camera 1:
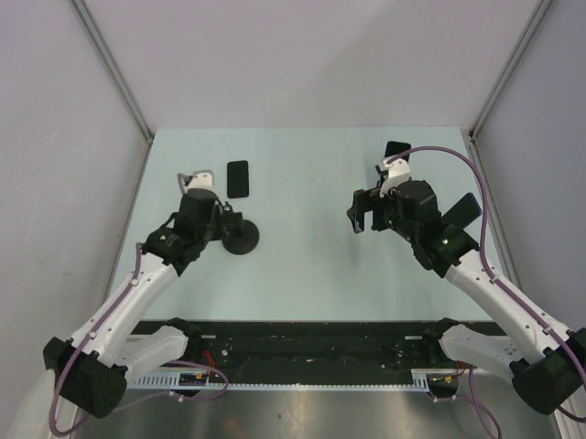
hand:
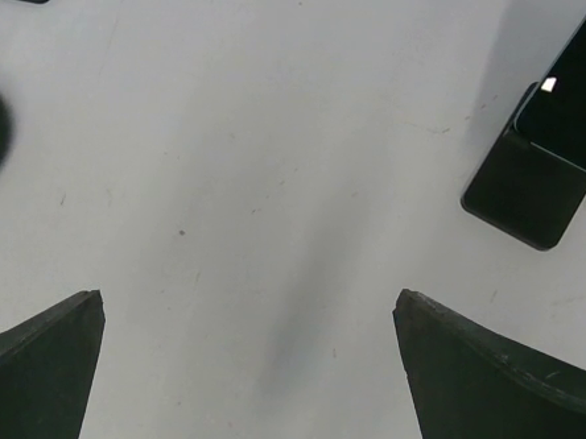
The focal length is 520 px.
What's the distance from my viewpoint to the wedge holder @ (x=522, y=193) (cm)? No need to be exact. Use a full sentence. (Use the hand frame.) The wedge holder @ (x=522, y=193) appears at a camera distance of 38 centimetres.
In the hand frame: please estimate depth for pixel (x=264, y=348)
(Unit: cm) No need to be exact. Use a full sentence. The depth of pixel (x=264, y=348) is 37 centimetres.
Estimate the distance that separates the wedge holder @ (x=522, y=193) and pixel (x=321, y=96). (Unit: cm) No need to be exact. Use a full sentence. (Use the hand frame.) In the real scene, the wedge holder @ (x=522, y=193) and pixel (x=321, y=96) are separated by 17 centimetres, point to point.
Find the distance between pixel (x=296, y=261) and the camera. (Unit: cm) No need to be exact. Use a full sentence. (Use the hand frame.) The camera sees pixel (x=296, y=261) at a depth of 38 centimetres.
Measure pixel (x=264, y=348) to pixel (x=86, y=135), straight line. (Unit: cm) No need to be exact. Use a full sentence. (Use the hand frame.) The vector from pixel (x=264, y=348) to pixel (x=86, y=135) has a length of 23 centimetres.
